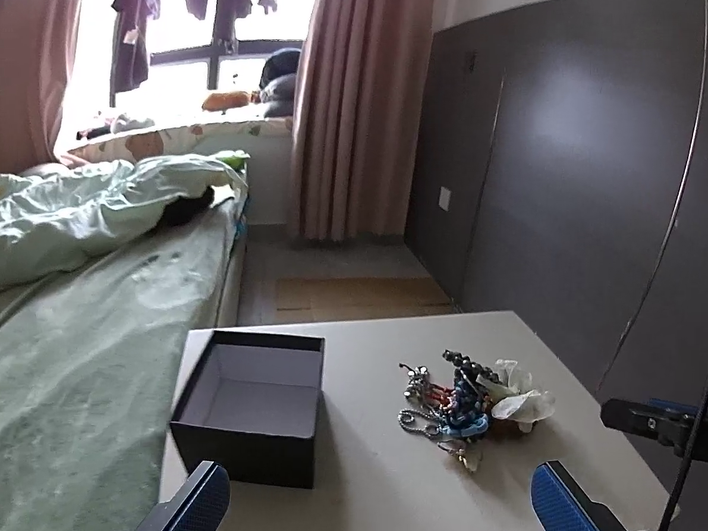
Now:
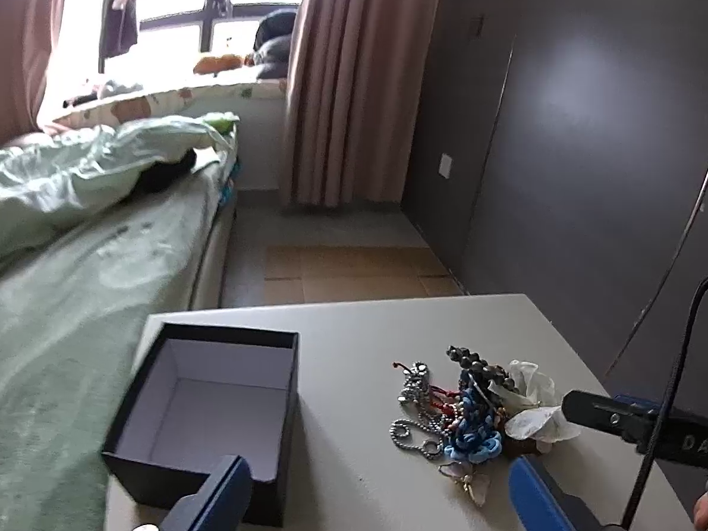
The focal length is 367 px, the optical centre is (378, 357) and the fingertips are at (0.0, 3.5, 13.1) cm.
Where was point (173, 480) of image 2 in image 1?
[235, 441]
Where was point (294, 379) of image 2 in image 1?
[321, 377]
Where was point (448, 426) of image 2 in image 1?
[445, 411]
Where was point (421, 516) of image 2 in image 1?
[424, 480]
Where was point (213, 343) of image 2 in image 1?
[253, 347]
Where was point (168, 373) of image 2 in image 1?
[214, 373]
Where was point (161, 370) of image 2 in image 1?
[211, 369]
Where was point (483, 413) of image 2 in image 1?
[473, 400]
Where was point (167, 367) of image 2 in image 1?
[214, 368]
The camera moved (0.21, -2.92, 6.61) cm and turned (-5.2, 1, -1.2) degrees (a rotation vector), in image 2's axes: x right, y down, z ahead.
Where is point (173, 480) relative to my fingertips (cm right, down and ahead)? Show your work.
In image 1: (235, 441)
Lens distortion: too large to triangulate
Estimated depth: about 16.1 cm
Right of the camera: about -10.6 cm
Down from the camera: about 6.4 cm
From the fingertips = (right, down, depth) - fingertips = (-10.6, 6.4, 16.1) - (0.0, 3.5, 13.1) = (-10.6, 2.9, 3.0) cm
Between the fingers? no
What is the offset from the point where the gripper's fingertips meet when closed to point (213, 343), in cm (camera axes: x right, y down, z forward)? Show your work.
In image 1: (253, 347)
Lens distortion: too large to triangulate
Estimated depth: about 24.2 cm
Right of the camera: about -11.7 cm
Down from the camera: about -1.0 cm
From the fingertips = (right, down, depth) - fingertips = (-11.7, -1.0, 24.2) - (0.0, 3.5, 13.1) = (-11.7, -4.5, 11.1) cm
Between the fingers? no
